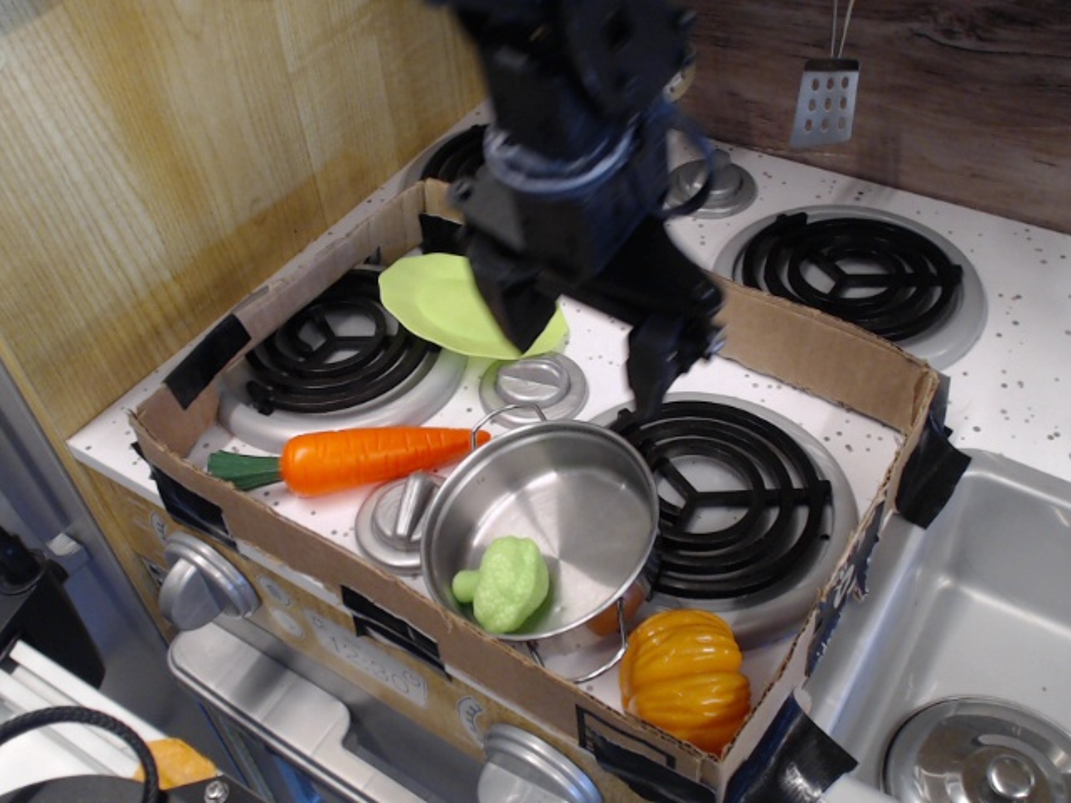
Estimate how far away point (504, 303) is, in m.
0.35
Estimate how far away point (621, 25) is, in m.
0.24
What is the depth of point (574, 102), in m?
0.26
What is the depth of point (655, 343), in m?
0.31
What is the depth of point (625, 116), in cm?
26.2
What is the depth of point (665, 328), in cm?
31.2
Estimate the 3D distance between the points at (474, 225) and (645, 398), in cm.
8.3
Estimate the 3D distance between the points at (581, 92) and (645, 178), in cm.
5.7
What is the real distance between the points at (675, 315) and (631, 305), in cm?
1.8
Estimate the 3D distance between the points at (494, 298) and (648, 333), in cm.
6.5
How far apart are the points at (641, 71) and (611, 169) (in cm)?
2.8
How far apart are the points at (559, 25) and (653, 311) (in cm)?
9.4
